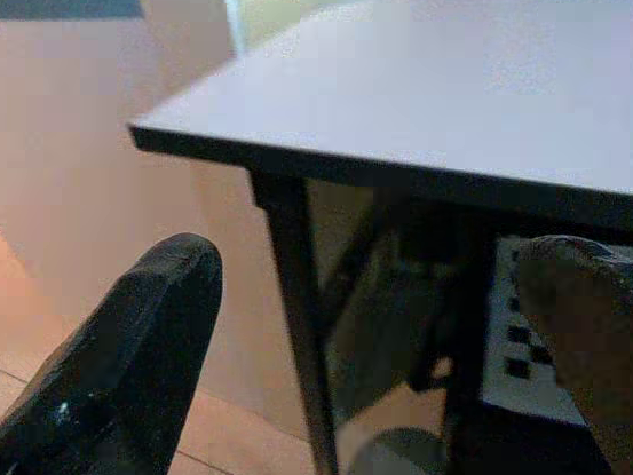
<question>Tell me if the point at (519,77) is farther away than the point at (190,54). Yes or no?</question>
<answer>no</answer>
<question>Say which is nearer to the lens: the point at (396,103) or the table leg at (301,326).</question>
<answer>the point at (396,103)</answer>
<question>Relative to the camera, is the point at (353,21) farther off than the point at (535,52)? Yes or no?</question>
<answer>yes</answer>
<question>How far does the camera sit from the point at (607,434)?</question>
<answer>approximately 77 mm</answer>
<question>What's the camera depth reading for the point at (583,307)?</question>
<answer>approximately 81 mm</answer>
